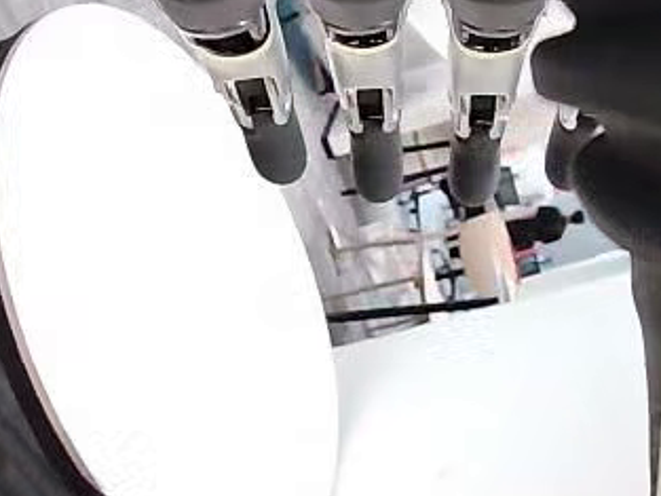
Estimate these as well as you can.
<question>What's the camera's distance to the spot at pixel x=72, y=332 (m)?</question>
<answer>roughly 0.546 metres</answer>
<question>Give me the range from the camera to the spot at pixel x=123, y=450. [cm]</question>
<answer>roughly 54.3 centimetres</answer>
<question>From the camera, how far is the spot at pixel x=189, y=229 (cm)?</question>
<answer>roughly 78.3 centimetres</answer>
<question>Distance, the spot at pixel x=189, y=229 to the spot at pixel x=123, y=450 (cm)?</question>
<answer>roughly 30.4 centimetres</answer>
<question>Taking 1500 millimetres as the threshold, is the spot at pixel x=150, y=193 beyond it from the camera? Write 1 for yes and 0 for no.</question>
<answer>0</answer>
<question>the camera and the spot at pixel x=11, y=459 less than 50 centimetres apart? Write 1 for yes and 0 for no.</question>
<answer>0</answer>
